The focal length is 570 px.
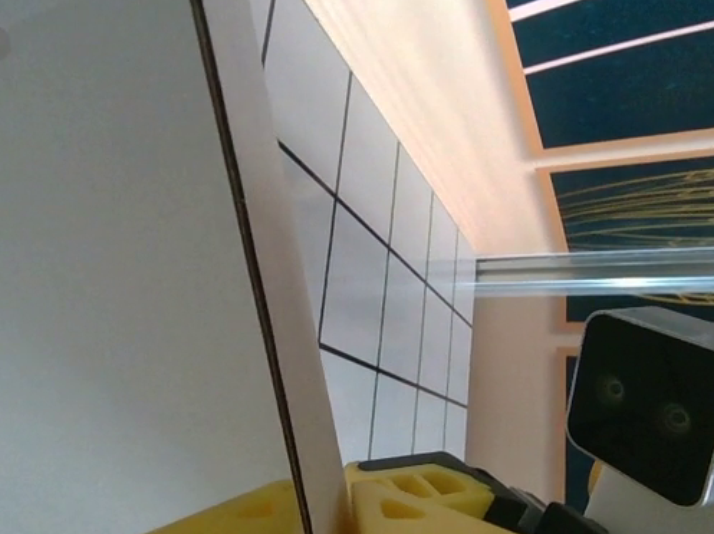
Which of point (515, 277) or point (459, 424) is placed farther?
point (515, 277)

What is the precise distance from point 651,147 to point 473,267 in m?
0.291

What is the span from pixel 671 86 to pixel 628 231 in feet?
0.861

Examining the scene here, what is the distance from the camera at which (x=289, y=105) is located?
332 mm

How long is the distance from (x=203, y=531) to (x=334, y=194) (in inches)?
12.70

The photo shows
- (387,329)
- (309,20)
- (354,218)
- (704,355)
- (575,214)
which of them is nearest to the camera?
(704,355)

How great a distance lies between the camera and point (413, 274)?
1.709ft

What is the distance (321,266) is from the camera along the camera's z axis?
0.361 metres

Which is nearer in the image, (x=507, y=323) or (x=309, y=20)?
(x=309, y=20)

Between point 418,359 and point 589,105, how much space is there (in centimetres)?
25.3

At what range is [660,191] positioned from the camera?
1.798 ft

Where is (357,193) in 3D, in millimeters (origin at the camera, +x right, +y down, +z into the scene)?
(0, -53, 416)

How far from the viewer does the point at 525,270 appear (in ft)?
2.439

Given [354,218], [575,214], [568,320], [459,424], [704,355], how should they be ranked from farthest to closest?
[568,320] > [459,424] > [575,214] > [354,218] > [704,355]

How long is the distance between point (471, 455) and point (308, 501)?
68.2 centimetres

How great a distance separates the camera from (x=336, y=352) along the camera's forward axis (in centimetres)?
37.8

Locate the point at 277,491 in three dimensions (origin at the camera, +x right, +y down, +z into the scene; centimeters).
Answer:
(-1.2, 3.3, 8.2)

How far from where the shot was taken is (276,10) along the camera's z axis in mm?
323

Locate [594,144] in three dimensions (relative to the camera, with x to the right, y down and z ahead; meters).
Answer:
(0.192, -0.099, 0.480)

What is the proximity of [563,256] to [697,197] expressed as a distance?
7.29 inches

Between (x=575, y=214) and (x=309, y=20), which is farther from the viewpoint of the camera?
(x=575, y=214)

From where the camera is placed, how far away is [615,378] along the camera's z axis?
0.515ft

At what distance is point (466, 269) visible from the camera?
69.9cm
